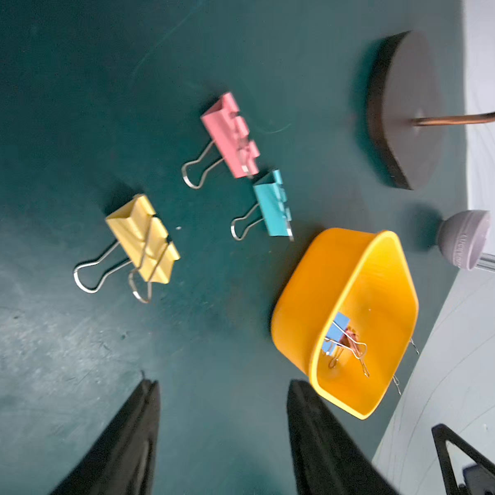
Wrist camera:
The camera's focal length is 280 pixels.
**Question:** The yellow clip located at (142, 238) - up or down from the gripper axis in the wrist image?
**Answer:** up

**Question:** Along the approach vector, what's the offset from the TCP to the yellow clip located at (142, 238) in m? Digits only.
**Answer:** 0.090

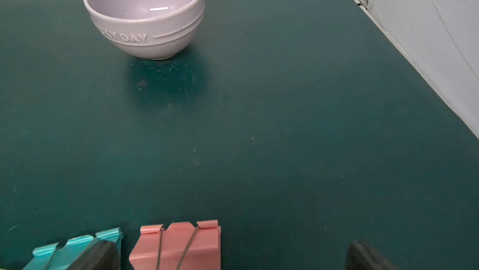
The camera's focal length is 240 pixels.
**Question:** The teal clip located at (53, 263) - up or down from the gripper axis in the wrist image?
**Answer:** down

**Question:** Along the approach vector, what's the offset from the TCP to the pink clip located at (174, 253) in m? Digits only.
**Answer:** 0.034

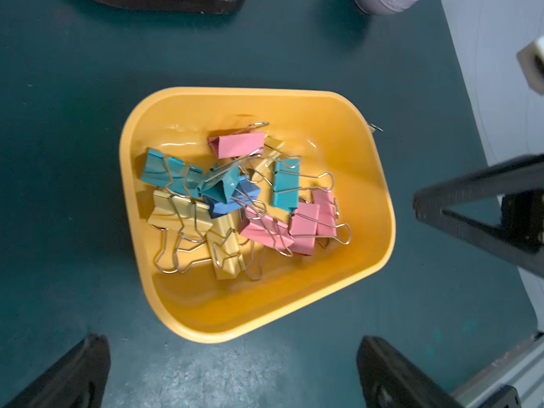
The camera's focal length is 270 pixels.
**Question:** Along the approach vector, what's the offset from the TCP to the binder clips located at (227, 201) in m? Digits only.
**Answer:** 0.134

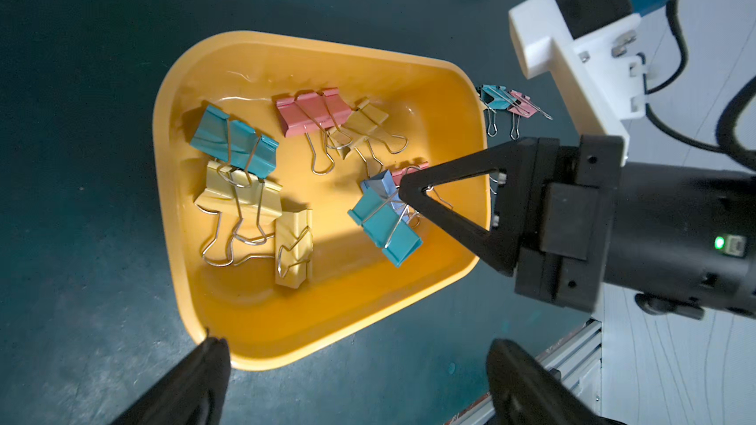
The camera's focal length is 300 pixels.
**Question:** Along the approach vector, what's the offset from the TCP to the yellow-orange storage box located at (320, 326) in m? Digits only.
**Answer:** 0.064

